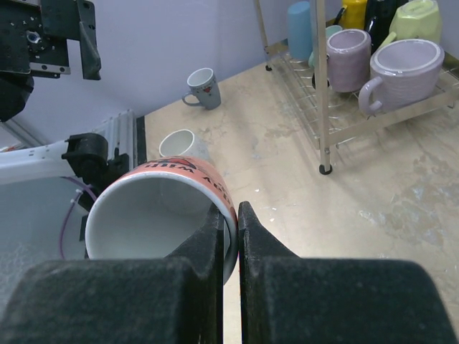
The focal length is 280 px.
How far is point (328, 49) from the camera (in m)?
0.519
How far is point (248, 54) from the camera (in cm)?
80.3
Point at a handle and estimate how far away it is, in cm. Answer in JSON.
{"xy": [367, 107], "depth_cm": 47.3}
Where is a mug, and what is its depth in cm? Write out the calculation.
Position in the image: (405, 66)
Opposite edges: (390, 110), (414, 39)
Span in the image = sqrt((414 - 390)^2 + (110 - 39)^2) = 75 px
Physical span ≈ 11.7 cm
Depth = focal length * physical span / span in the image = 280 * 11.7 / 75 = 43.7 cm
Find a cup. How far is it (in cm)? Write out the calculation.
Position in the image: (201, 82)
Opposite edges: (200, 105), (207, 68)
Span in the image = sqrt((207 - 200)^2 + (105 - 68)^2) = 38 px
Physical span ≈ 9.3 cm
Depth = focal length * physical span / span in the image = 280 * 9.3 / 38 = 68.5 cm
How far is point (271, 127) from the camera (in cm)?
63.2
